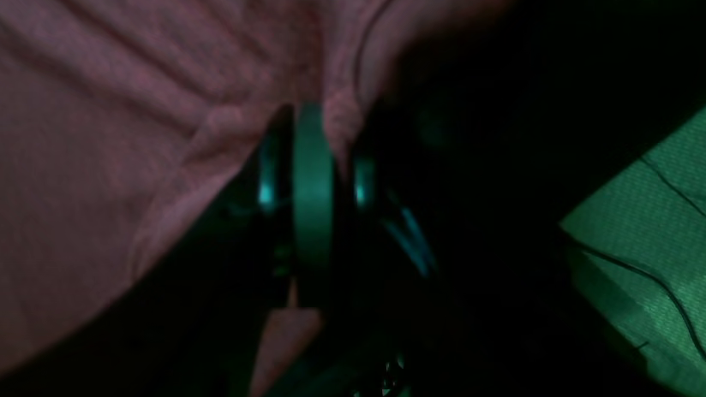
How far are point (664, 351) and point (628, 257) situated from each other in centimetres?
16.1

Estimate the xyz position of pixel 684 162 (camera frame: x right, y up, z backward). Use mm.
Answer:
(501, 57, -734)

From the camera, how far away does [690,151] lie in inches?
28.61

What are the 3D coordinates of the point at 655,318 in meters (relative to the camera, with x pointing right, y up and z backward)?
(0.485, -0.193, -0.789)

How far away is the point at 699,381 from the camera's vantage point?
2.548ft

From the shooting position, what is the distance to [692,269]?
74.6 cm

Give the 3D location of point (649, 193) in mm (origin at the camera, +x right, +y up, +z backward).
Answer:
(460, 9, -753)

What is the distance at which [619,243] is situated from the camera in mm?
792

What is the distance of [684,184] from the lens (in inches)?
29.13

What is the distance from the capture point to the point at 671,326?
77.9 centimetres

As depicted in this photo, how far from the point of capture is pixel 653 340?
79.9cm

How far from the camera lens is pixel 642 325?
2.632 ft

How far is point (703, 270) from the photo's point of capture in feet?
2.424
